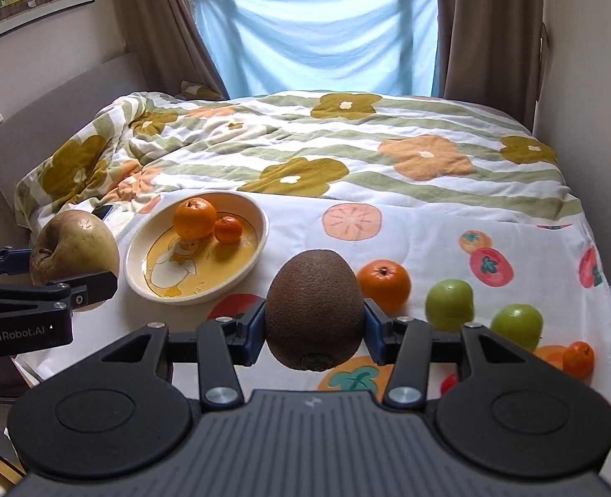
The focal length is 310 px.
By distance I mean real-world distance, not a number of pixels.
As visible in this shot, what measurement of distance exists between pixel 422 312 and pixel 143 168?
3.560 feet

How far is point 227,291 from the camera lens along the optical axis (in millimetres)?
351

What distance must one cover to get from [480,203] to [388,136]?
1.315ft

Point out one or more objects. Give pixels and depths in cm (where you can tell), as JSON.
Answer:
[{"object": "plate", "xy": [140, 258], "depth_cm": 38.2}, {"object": "fruit-print cloth", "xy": [412, 242], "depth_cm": 37.7}, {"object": "small orange", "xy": [578, 358]}, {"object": "brown kiwi", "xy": [314, 309], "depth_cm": 11.6}]

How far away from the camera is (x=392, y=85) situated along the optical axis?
142.1 cm

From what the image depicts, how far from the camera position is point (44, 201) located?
80.2 centimetres

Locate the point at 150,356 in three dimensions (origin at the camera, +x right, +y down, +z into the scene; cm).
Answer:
(-4.0, 2.9, 7.1)

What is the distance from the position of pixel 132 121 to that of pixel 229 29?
30.43 inches

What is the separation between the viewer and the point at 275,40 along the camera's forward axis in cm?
137.9

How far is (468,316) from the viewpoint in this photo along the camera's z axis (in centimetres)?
25.8

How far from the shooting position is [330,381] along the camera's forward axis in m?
0.266

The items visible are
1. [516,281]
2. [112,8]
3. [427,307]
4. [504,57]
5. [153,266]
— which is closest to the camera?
[427,307]

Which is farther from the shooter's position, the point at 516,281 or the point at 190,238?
the point at 190,238

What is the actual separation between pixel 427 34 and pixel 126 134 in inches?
57.49

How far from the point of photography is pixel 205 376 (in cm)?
6.7

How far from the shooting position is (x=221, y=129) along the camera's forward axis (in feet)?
3.641

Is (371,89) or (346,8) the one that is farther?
(371,89)

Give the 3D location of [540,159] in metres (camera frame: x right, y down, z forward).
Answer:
(0.746, -0.272, 0.752)
